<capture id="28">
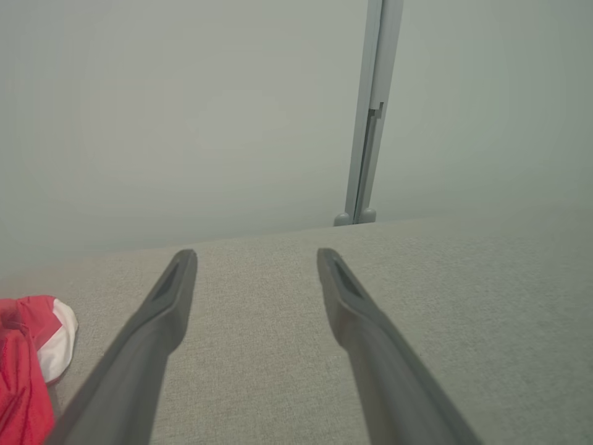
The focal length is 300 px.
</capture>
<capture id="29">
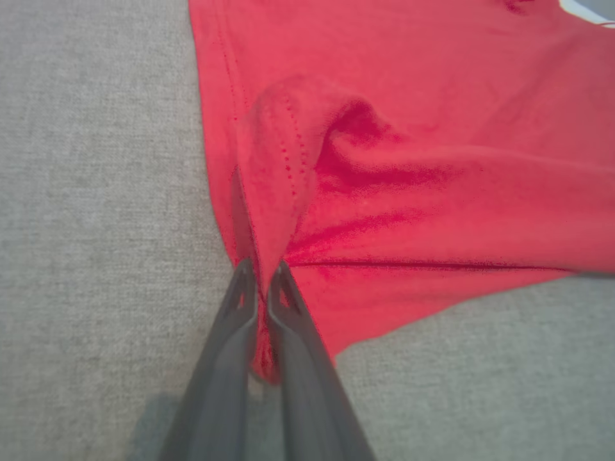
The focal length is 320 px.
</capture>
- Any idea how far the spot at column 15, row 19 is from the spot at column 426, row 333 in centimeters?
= 20.8
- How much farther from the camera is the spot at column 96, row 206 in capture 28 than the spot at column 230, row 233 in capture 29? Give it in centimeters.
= 50.6
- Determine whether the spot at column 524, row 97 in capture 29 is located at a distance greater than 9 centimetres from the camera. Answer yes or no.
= Yes.
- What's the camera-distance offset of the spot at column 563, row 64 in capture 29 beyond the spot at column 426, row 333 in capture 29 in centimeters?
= 8.2
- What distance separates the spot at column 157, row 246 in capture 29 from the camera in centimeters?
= 9.5
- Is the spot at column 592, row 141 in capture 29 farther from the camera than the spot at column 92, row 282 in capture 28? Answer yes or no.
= No.
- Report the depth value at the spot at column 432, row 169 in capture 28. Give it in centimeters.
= 81.6
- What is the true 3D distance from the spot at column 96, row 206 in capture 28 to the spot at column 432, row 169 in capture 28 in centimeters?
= 79.8
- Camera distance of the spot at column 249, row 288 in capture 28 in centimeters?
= 34.8
